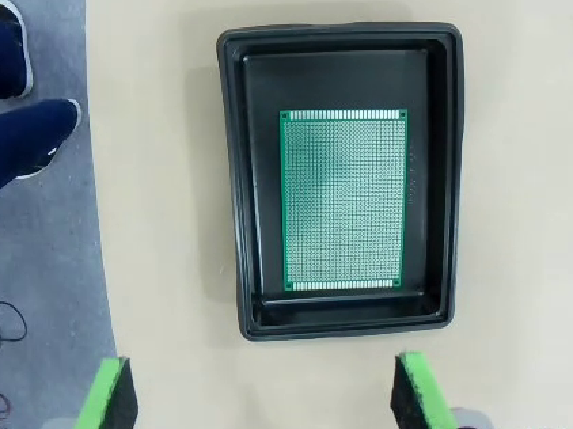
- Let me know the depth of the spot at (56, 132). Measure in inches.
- 39.2 in
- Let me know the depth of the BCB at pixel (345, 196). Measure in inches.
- 12.2 in
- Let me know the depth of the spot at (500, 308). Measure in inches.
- 13.4 in
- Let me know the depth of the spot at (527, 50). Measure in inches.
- 11.3 in
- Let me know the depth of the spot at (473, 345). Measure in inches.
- 13.7 in
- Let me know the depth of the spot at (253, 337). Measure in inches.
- 12.0 in
